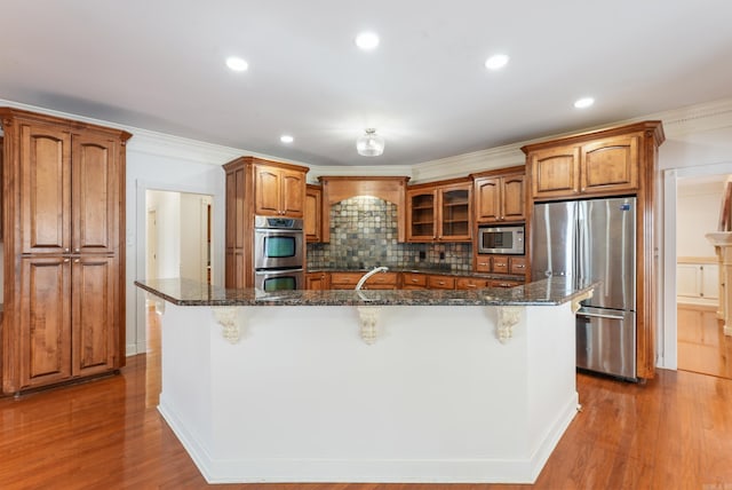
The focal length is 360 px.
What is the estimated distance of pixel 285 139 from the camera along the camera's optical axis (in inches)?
171

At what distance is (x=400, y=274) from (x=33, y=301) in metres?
4.01

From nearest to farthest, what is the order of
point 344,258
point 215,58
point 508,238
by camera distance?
point 215,58
point 508,238
point 344,258

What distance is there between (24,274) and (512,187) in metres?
4.86

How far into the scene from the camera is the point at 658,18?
6.61 ft

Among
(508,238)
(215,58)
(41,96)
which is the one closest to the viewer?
(215,58)

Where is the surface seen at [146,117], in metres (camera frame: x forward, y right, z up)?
(3.59, -2.19, 1.28)

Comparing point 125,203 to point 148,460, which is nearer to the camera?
point 148,460

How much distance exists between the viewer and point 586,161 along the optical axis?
11.4 ft

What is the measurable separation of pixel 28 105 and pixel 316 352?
3.64 m

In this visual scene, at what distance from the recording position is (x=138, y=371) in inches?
141

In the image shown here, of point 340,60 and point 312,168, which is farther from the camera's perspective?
point 312,168

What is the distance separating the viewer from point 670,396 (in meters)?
2.98

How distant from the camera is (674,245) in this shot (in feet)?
11.6

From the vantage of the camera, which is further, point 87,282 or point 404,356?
point 87,282

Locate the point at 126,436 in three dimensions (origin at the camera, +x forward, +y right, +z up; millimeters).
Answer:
(2363, -1581, -1264)

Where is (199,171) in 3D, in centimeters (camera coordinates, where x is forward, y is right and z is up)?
(453, -210, 93)

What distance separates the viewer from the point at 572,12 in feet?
6.43

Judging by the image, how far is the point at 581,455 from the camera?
2148 mm

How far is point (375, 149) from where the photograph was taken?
346 cm

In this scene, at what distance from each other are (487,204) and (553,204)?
3.03ft

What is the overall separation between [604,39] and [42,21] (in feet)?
10.9

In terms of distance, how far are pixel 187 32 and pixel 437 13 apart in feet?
4.85
